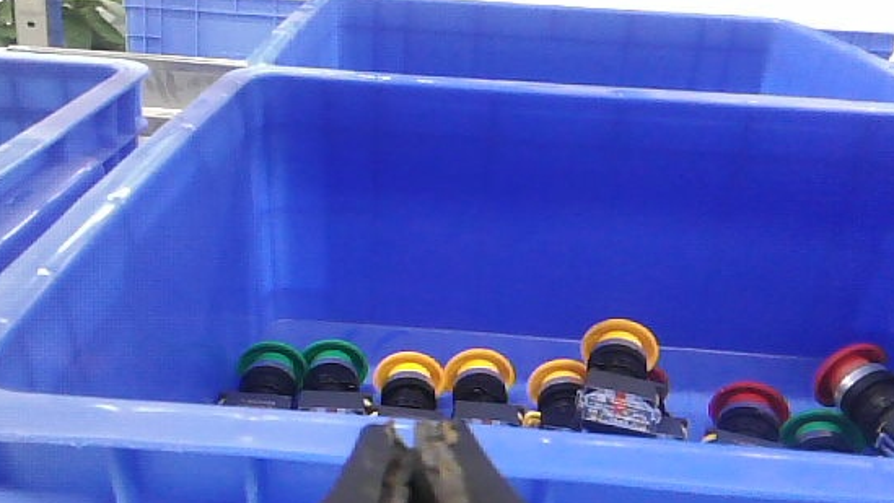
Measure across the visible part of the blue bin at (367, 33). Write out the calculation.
Real size ≈ 41.7 cm
Edge pixels: (277, 28), (880, 64)
Apparent size = √((880 - 277)² + (64 - 28)²) = 604 px
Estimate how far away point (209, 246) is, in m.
0.376
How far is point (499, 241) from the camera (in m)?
0.473
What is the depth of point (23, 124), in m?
0.459
